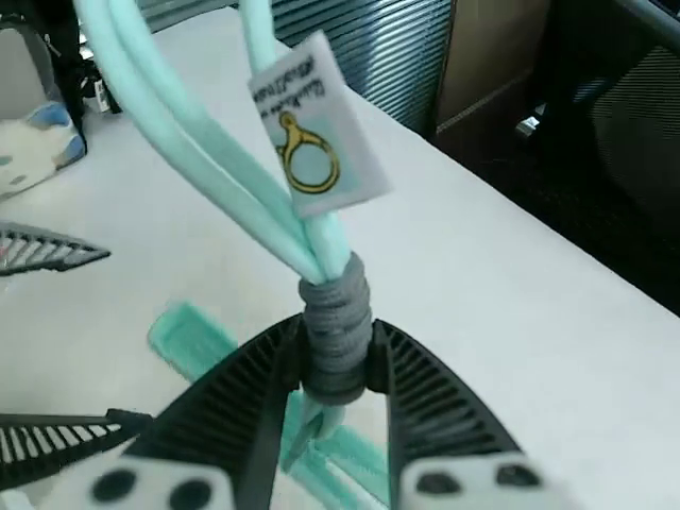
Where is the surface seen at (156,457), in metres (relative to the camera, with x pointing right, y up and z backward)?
(-0.032, -0.033, -0.079)

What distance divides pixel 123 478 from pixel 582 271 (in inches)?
19.29

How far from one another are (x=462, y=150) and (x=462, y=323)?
1016mm

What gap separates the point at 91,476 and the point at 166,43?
635 millimetres

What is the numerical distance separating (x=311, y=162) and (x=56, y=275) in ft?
1.339

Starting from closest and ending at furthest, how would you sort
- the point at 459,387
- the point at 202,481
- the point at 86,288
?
1. the point at 202,481
2. the point at 459,387
3. the point at 86,288

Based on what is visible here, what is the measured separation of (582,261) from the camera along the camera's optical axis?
488mm

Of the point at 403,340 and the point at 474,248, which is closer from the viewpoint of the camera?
the point at 403,340

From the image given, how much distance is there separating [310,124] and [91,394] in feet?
1.186

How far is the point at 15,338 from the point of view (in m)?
0.386

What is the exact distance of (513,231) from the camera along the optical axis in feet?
1.637

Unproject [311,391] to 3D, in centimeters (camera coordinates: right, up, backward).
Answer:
(-1.0, -3.6, -12.7)

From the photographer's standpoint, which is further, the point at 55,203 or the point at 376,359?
the point at 55,203

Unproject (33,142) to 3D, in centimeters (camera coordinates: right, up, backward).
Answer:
(-30.5, 10.8, -46.2)

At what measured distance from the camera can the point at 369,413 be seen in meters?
0.386

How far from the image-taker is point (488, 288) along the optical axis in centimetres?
46.0

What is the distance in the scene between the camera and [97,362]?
382 mm

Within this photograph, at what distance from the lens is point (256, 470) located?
8.6 cm

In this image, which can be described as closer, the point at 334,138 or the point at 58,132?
the point at 334,138

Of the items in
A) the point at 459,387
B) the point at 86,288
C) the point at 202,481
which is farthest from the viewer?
the point at 86,288

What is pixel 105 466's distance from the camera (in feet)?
0.245

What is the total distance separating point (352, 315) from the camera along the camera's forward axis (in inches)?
4.68

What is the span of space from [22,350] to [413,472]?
16.10 inches
